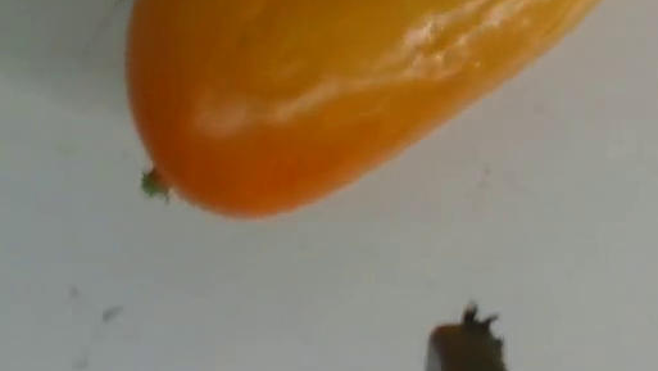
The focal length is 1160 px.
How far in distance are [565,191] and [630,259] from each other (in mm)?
20

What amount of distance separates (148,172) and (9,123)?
0.03 m

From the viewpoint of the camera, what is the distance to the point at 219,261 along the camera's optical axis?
26.3 cm

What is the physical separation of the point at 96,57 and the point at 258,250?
0.187 ft

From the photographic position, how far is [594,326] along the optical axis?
264 mm

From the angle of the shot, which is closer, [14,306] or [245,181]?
[245,181]

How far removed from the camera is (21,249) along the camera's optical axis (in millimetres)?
263

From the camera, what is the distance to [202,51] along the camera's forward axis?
0.678 feet

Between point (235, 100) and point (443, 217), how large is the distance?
0.07m

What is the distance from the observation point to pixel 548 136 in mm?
260

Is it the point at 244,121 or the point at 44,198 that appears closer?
the point at 244,121

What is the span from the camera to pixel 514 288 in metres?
0.26

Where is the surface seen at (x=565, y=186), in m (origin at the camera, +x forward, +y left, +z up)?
(0.261, -0.051, 0.000)

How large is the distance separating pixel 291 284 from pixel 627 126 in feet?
0.26

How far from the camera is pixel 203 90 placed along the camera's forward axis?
0.683 ft

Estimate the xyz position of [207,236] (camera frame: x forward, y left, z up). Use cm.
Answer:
(26.2, 2.7, -1.2)

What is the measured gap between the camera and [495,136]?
0.853 feet

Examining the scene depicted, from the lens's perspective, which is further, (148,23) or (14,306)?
(14,306)

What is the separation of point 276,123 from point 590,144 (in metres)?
0.08

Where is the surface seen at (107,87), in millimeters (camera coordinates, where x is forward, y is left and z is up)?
(259, 50, 22)

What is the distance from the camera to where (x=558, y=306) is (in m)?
0.26
